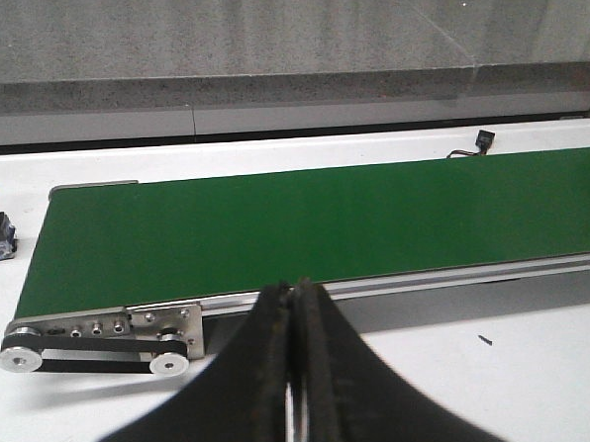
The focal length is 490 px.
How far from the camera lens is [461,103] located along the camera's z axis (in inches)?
27.36

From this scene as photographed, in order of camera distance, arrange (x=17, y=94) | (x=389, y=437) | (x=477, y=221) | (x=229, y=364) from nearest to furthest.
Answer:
1. (x=389, y=437)
2. (x=229, y=364)
3. (x=477, y=221)
4. (x=17, y=94)

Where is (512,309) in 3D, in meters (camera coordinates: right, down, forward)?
(0.203, 0.083, 0.463)

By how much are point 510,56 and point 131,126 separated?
0.522 meters

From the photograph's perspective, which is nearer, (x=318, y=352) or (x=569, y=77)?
(x=318, y=352)

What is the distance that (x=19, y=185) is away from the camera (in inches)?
22.36

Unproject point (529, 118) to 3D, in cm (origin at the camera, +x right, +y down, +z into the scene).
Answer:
(35.2, -15.5, 73.8)

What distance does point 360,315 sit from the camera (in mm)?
450

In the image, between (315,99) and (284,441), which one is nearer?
(284,441)

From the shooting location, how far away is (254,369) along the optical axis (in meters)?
0.075

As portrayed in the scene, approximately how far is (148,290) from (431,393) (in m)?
0.235

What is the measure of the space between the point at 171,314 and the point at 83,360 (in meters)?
0.068

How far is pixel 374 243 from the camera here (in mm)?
416

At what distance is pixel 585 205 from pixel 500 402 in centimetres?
21.0

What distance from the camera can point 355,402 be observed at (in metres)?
0.066

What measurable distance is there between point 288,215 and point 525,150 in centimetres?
40.8

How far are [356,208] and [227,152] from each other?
0.826 feet

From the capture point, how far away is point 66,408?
0.371 metres

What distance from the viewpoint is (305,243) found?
0.413 m

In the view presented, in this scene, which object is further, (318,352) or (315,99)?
(315,99)

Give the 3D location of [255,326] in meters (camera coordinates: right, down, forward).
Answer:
(-0.007, 0.019, 0.090)

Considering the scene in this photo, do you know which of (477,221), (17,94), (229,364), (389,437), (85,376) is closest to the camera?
(389,437)

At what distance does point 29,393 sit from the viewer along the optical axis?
379 millimetres
